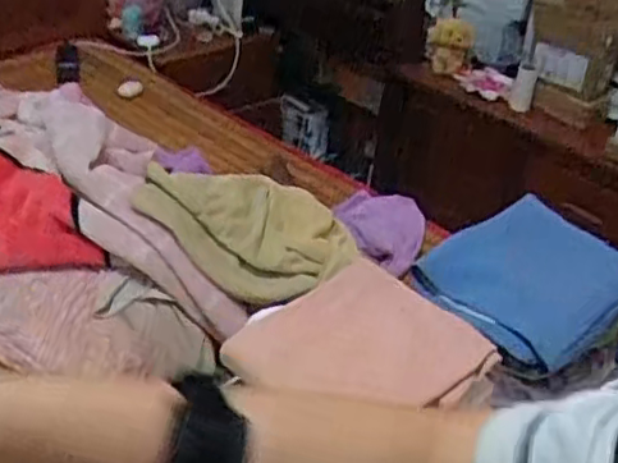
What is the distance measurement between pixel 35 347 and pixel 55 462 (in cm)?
93.9

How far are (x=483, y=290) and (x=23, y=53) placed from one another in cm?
166.1

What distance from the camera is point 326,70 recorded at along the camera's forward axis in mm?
2601

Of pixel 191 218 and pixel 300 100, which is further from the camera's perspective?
pixel 300 100

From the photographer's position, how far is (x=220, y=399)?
13.42 inches

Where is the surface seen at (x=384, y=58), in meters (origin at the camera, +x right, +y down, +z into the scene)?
(0.198, -0.455, 2.112)

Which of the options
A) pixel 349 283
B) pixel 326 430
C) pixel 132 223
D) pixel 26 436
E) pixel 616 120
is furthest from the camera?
pixel 616 120

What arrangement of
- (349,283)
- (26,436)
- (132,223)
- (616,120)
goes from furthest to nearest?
(616,120) → (132,223) → (349,283) → (26,436)

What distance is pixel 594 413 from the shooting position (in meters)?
0.301

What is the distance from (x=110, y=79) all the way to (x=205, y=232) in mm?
1036

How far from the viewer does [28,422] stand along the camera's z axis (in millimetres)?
306

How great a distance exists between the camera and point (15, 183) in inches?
52.58

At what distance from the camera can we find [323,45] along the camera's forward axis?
2441mm

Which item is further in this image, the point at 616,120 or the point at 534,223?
the point at 616,120

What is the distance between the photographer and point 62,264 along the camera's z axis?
120.2cm

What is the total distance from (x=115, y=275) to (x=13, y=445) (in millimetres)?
888

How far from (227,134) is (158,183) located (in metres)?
0.674

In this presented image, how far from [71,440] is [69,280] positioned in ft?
3.033

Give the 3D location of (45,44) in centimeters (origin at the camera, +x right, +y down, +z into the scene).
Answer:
(-75.8, -53.9, 229.7)

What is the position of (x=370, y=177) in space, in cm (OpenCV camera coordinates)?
(21.7, -19.2, 284.4)

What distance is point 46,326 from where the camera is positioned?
1196 millimetres

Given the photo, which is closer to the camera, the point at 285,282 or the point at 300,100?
the point at 285,282

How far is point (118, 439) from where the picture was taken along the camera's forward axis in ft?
1.048
